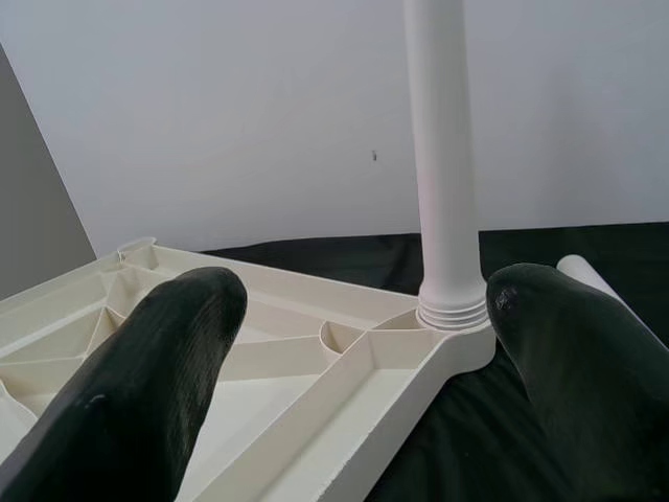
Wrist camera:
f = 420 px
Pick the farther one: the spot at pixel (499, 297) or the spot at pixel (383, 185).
spot at pixel (383, 185)
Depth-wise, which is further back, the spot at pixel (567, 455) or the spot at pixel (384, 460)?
spot at pixel (384, 460)
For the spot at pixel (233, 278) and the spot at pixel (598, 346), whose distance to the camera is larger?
spot at pixel (233, 278)
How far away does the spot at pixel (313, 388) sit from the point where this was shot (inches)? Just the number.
10.2
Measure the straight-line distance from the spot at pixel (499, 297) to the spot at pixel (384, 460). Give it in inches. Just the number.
6.8
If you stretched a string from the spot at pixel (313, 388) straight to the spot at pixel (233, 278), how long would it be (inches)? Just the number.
7.1
